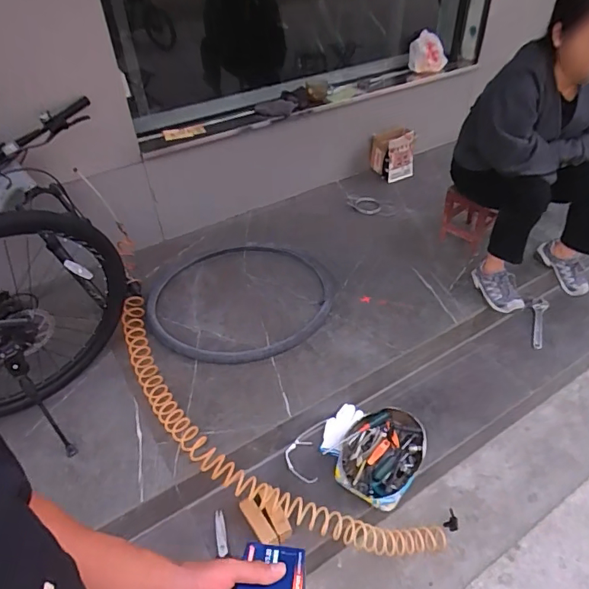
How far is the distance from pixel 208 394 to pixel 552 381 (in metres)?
1.20

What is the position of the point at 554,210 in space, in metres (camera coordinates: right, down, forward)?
(0.911, -0.293, 1.654)

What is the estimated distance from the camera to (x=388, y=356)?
1.58 meters

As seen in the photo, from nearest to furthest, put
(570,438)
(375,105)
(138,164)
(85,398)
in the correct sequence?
(85,398) < (570,438) < (138,164) < (375,105)

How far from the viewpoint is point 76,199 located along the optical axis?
5.405 ft

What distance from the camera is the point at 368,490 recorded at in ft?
4.49

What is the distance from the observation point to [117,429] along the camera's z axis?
4.633 feet

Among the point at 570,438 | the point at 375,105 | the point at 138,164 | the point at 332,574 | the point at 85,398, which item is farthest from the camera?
the point at 375,105

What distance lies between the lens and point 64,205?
1638 mm

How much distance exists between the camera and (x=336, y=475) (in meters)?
1.42

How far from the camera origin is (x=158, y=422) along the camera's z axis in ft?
4.68

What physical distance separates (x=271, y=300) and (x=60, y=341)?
0.74m

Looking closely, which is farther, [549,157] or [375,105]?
[375,105]

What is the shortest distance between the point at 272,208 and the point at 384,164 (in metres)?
0.59

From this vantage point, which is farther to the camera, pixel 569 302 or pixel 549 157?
pixel 569 302

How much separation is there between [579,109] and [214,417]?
141.9 cm

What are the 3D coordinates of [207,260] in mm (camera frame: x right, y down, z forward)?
(-367, -144, 1999)

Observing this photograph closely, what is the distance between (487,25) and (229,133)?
1253 millimetres

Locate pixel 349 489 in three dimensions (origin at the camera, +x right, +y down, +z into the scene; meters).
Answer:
(0.160, 0.568, 1.381)

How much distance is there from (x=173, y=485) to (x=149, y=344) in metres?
0.54

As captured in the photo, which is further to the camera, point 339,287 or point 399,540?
point 339,287

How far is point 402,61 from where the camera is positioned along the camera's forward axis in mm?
2127

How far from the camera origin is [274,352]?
1.60 m
